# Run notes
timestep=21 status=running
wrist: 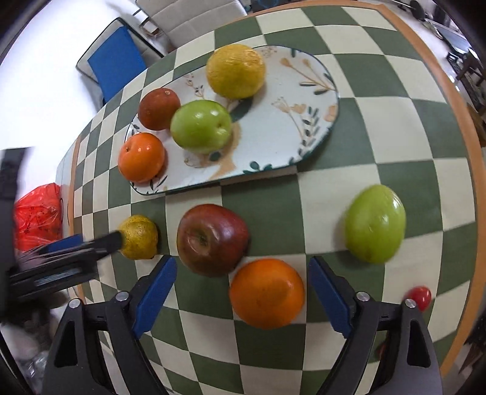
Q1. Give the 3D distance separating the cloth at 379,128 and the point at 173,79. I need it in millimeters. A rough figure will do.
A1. 303 mm.

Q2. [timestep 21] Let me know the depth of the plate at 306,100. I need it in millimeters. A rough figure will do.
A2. 158 mm.

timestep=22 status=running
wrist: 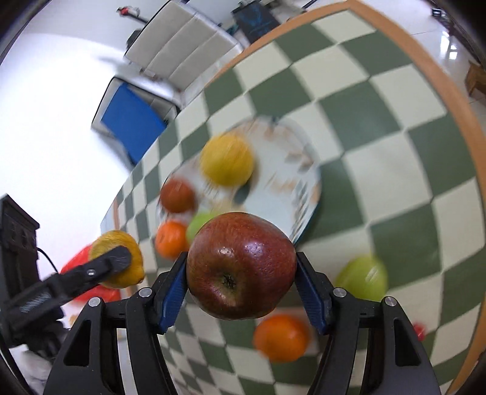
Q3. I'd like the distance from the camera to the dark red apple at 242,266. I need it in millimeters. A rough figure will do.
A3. 77 mm.

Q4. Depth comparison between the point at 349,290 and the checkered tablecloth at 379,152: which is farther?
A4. The checkered tablecloth at 379,152.

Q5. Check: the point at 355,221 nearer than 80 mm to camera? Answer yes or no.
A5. No.

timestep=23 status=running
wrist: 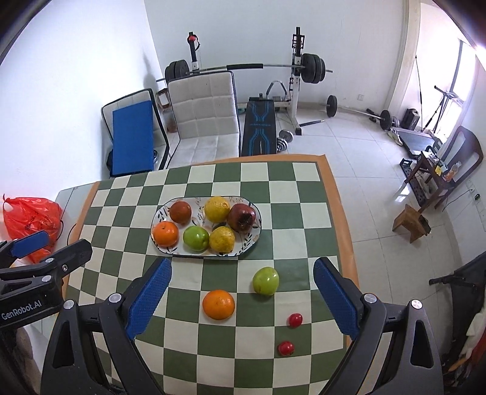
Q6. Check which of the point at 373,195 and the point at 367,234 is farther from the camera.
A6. The point at 373,195.

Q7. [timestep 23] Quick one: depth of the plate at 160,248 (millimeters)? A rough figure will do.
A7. 412 mm.

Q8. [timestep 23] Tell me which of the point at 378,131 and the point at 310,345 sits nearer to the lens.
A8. The point at 310,345.

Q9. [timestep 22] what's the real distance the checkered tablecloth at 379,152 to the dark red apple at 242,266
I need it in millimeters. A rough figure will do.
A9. 174 mm.

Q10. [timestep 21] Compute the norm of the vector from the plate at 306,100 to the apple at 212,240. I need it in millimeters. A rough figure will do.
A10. 158 mm.

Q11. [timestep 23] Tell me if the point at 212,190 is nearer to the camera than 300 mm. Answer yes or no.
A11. No.

